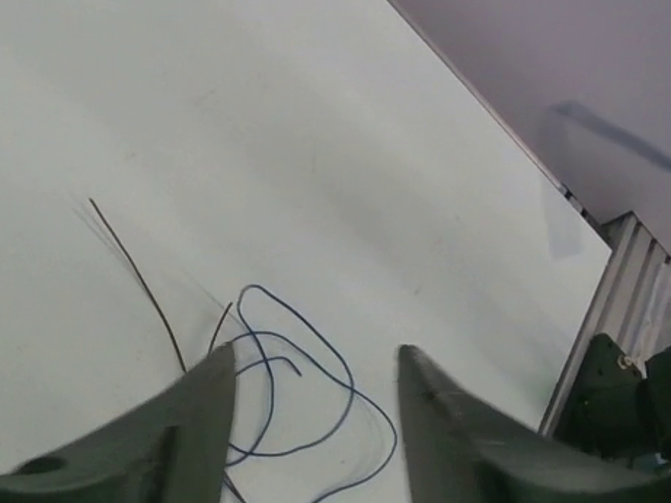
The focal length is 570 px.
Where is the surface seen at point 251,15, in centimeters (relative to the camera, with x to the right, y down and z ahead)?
(-7.7, -21.3, 52.6)

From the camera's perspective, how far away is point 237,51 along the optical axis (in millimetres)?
498

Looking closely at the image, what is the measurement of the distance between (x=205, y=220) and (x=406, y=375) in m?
0.30

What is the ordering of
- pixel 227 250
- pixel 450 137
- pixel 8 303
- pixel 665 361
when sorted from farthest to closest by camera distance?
pixel 450 137 → pixel 665 361 → pixel 227 250 → pixel 8 303

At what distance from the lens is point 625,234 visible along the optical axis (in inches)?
27.43

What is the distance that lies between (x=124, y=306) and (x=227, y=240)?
0.09 metres

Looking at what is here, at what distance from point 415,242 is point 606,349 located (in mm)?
236

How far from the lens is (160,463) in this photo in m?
0.08

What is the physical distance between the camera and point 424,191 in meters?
0.55

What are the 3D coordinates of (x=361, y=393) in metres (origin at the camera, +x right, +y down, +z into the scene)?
(0.019, 0.105, 0.416)

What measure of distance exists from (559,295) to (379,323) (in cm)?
23.9

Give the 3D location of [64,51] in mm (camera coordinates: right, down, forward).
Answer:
(-194, -143, 411)

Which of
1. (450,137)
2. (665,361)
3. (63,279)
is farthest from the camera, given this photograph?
(450,137)

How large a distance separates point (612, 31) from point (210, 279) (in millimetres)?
510

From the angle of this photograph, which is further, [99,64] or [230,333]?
[99,64]

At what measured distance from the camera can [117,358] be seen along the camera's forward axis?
33.8cm

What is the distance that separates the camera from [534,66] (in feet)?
2.25

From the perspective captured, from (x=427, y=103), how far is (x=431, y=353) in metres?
0.28

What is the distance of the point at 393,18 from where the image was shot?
2.106 ft

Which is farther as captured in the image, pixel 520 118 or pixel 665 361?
pixel 520 118

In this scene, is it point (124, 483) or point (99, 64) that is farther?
point (99, 64)

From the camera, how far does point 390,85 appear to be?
0.59 m

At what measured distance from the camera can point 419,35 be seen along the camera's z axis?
65.9cm
